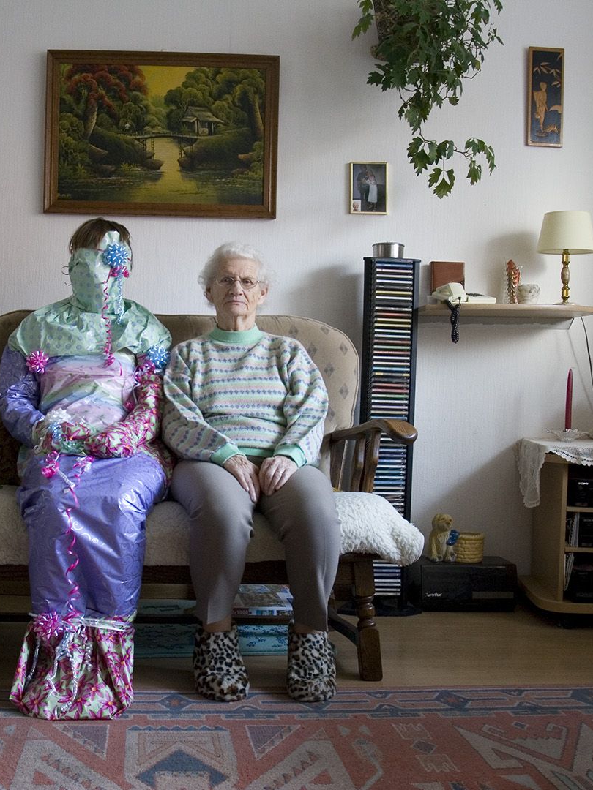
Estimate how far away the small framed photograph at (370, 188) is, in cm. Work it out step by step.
Edge pixels: (367, 162), (367, 214)
Actual span across the line of sight ≈ 19.2 cm
Span in the image = 214 - 162 = 52 px
Focal length ≈ 850 px
Depth = focal length × actual span / span in the image = 850 × 19.2 / 52 = 313.8 cm
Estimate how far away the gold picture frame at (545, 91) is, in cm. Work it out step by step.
Edge pixels: (545, 47), (543, 147)
Actual span across the line of sight ≈ 37.0 cm
Span in the image = √((545 - 543)² + (147 - 47)²) = 100 px
Depth = focal length × actual span / span in the image = 850 × 37.0 / 100 = 314.5 cm
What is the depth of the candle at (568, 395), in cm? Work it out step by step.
Edge pixels: (570, 368), (567, 429)
Actual span across the line of sight ≈ 22.7 cm
Span in the image = √((570 - 567)² + (429 - 368)²) = 61 px
Depth = focal length × actual span / span in the image = 850 × 22.7 / 61 = 316.3 cm
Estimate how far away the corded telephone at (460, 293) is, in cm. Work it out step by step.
Edge pixels: (433, 291), (496, 299)
Actual span across the line of sight ≈ 22.4 cm
Span in the image = √((496 - 433)² + (299 - 291)²) = 64 px
Depth = focal length × actual span / span in the image = 850 × 22.4 / 64 = 297.5 cm
